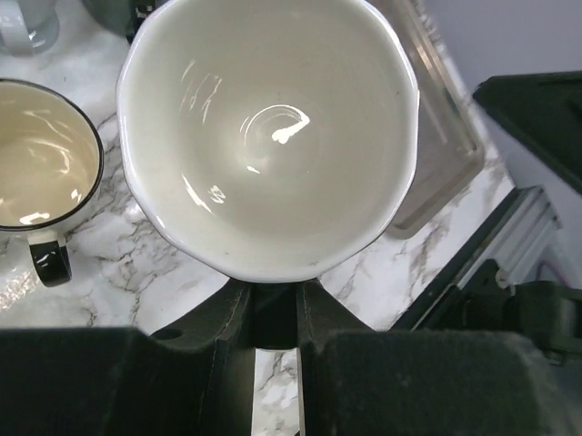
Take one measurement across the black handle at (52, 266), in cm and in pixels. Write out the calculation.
Actual size ~ 2.8 cm
Opposite edges: (46, 242), (57, 285)
Size in the image = sqrt((57 - 46)**2 + (285 - 242)**2) = 44 px
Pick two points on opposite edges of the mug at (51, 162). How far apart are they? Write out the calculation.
Actual size ~ 11.8 cm
Opposite edges: (51, 91), (51, 285)
Size in the image = 285 - 91 = 194 px
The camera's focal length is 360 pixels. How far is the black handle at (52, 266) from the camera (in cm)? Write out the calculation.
Depth = focal length * actual size / size in the image = 360 * 2.8 / 44 = 22.9 cm
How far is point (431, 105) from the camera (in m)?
0.525
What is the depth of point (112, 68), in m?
0.315
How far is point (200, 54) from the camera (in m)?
0.103
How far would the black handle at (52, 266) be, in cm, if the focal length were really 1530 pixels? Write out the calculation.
Depth = focal length * actual size / size in the image = 1530 * 2.8 / 44 = 97.4 cm
